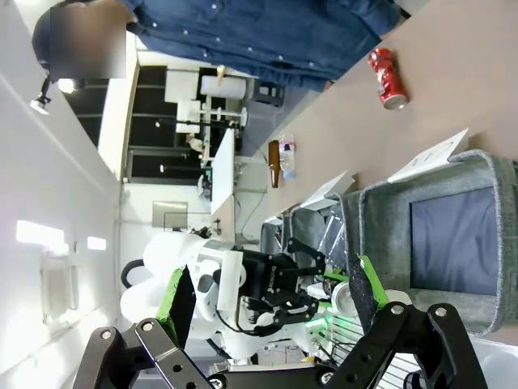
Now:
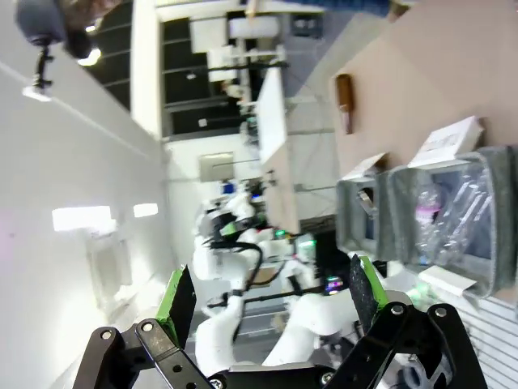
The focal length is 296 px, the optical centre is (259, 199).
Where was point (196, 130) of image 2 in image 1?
[155, 176]
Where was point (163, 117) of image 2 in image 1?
[126, 158]
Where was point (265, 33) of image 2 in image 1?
[232, 94]
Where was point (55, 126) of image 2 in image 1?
[31, 145]
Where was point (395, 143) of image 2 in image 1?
[305, 194]
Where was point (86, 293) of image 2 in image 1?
[34, 307]
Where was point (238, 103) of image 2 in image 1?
[199, 157]
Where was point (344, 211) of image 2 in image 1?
[265, 250]
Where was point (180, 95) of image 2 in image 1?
[144, 139]
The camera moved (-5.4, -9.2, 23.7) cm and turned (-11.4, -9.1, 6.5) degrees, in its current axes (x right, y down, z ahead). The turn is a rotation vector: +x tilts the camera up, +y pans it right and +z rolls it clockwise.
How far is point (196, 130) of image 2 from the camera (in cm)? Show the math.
Match in image 1: (155, 176)
Lens distortion: small
Without the rotation = (155, 176) rotated by (11.4, 9.1, -6.5) degrees = (198, 127)
Shift in y = 127 − 130 = -3 px, too small to triangulate
Depth by eye ≈ 570.4 cm
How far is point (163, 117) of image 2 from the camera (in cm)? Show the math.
Match in image 1: (126, 158)
Lens distortion: too large to triangulate
Depth by eye ≈ 559.6 cm
